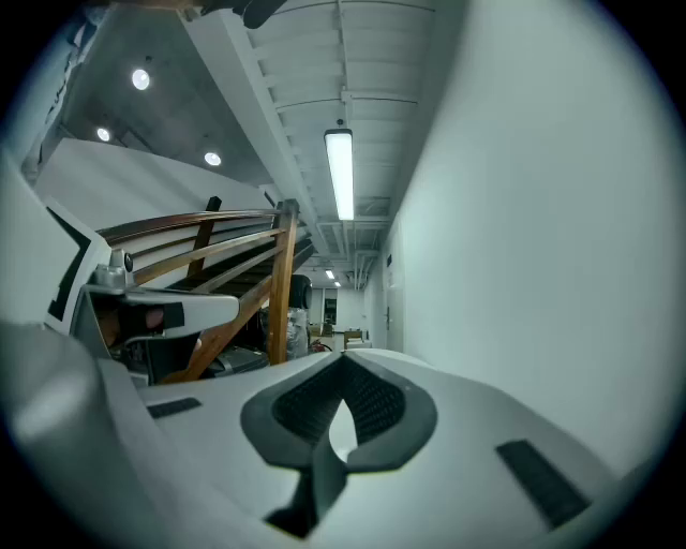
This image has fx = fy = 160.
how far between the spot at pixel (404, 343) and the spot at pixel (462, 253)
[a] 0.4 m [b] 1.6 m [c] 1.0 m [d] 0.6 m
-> [c] 1.0 m
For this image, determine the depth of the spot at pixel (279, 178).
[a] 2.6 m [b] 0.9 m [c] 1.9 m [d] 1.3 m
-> [d] 1.3 m
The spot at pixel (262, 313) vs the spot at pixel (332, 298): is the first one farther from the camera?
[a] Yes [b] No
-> [b] No
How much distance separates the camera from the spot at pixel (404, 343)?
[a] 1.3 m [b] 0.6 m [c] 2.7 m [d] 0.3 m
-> [a] 1.3 m
